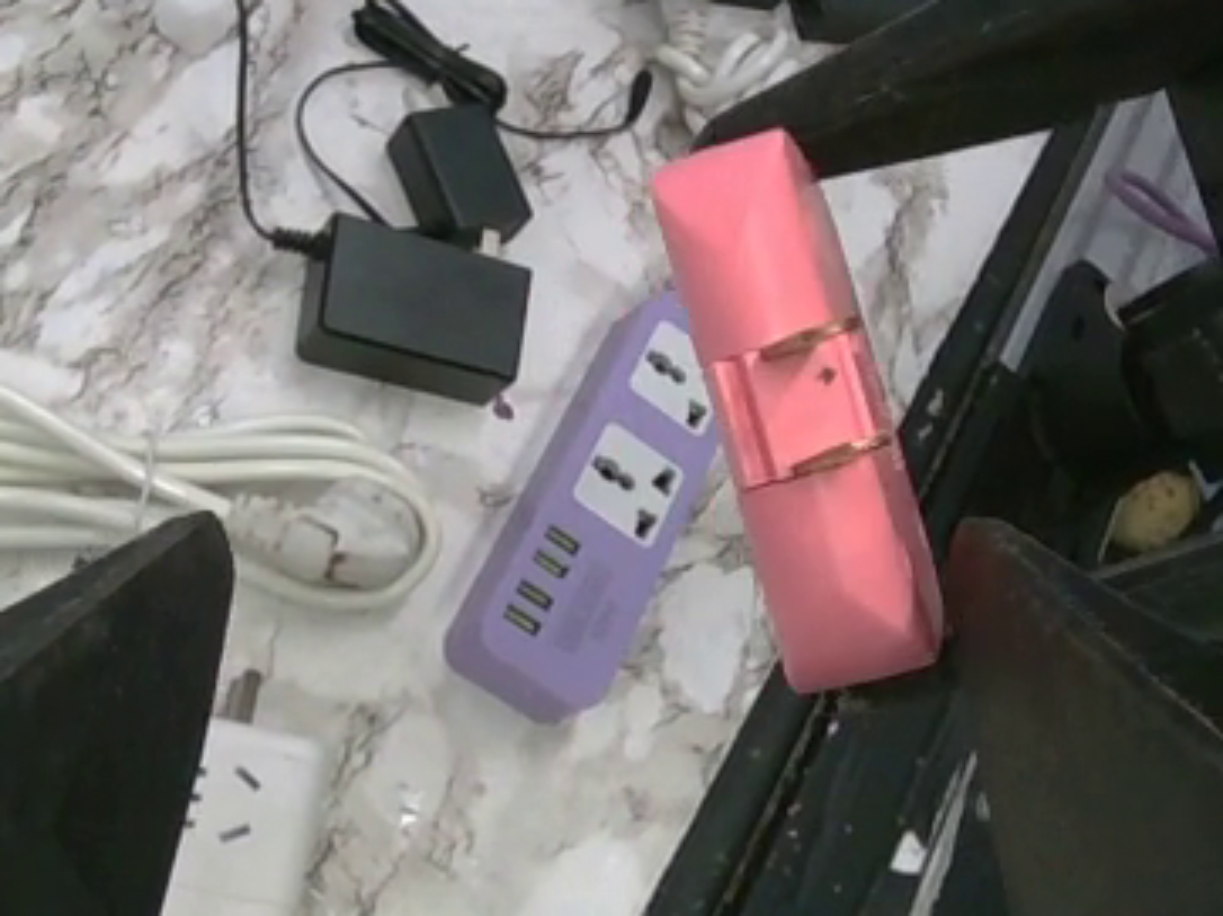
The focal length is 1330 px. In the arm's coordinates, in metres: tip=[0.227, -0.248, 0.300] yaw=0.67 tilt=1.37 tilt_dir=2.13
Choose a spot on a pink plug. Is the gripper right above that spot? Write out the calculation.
Pink plug: at (751, 234)
Spot straight below the gripper: (139, 842)
Offset right in the picture ≈ 0.006 m
Offset up in the picture ≈ 0.028 m
Picture right, in the arm's axes = (cos(yaw), sin(yaw)) = (cos(0.67), sin(0.67)) = (0.784, 0.621)
Picture up, in the arm's axes = (-sin(yaw), cos(yaw)) = (-0.621, 0.784)
Move = offset right * picture right + offset up * picture up = 0.006 * (0.784, 0.621) + 0.028 * (-0.621, 0.784) = (-0.013, 0.026) m
Target = tip + move = (0.227, -0.248) + (-0.013, 0.026) = (0.214, -0.222) m
Length of the move = sqrt((-0.013)^2 + 0.026^2) = 0.029 m
Lined up (within 0.02 m)? 0.029 >= 0.02, so no
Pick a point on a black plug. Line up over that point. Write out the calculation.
Black plug: at (420, 312)
Spot straight below the gripper: (139, 842)
Offset right in the picture ≈ 0.057 m
Offset up in the picture ≈ 0.169 m
Picture right, in the arm's axes = (cos(yaw), sin(yaw)) = (cos(0.67), sin(0.67)) = (0.784, 0.621)
Picture up, in the arm's axes = (-sin(yaw), cos(yaw)) = (-0.621, 0.784)
Move = offset right * picture right + offset up * picture up = 0.057 * (0.784, 0.621) + 0.169 * (-0.621, 0.784) = (-0.060, 0.168) m
Target = tip + move = (0.227, -0.248) + (-0.060, 0.168) = (0.167, -0.080) m
Length of the move = sqrt((-0.060)^2 + 0.168^2) = 0.178 m
Already lined up (within 0.02 m)? 0.178 >= 0.02, so no
